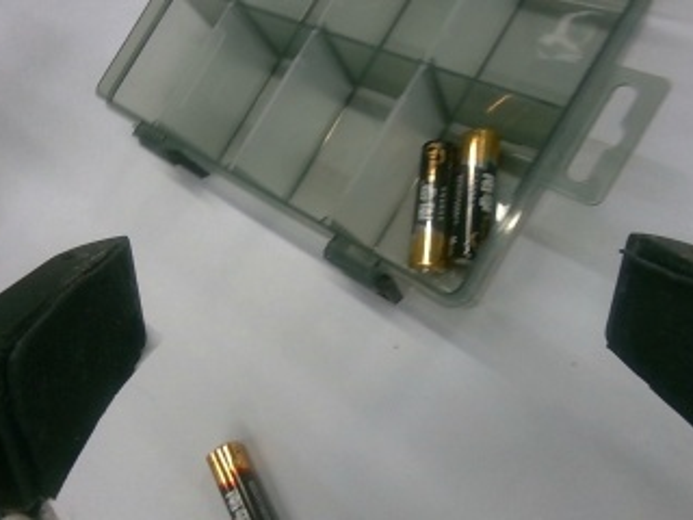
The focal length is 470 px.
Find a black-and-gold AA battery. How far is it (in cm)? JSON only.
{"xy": [243, 486], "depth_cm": 17.9}
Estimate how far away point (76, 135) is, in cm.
28.6
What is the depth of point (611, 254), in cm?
15.8
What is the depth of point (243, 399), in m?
0.200
